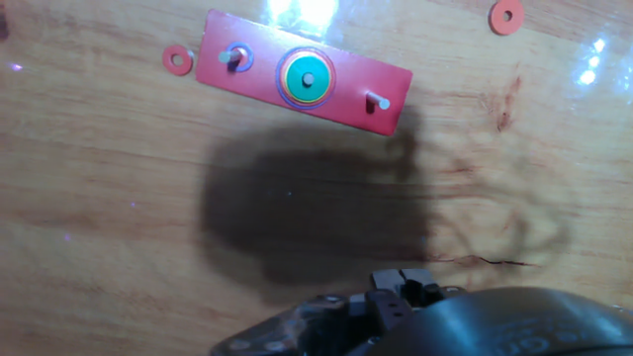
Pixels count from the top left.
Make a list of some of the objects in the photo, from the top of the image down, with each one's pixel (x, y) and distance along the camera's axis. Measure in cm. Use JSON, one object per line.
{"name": "orange ring", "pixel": [167, 55], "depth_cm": 37.7}
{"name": "green ring", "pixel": [313, 64], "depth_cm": 34.7}
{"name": "red peg board", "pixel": [357, 75], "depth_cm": 39.0}

